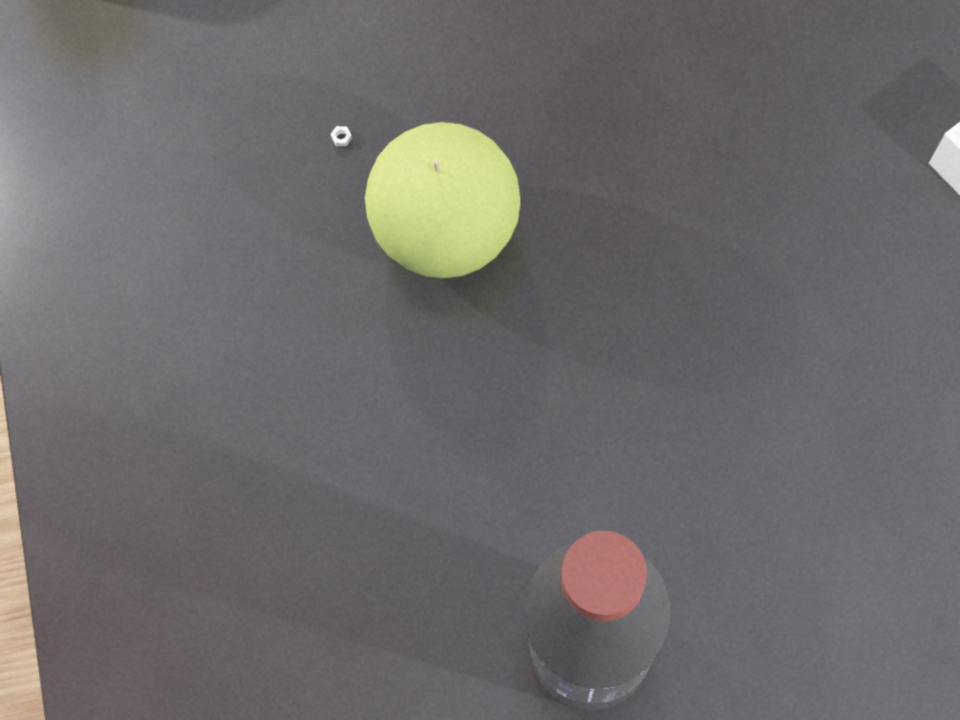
How far into the scene is the nut seen at (338, 132), counting from the camera (centimeters)? 83.6
Let me know the depth of the spot at (682, 160). (Unit: centimeters) 82.2
Find the distance between the bottle seen at (596, 620) and the camera. (Unit: centimeters) 53.5
please estimate depth for the spot at (605, 158)
(Unit: centimeters) 82.5
Could you work out the distance between the nut seen at (338, 132) and the bottle seen at (596, 620) (centimeters)? 39.4
How far is the spot at (590, 529) from where the picture was taken (centimeters)? 76.2
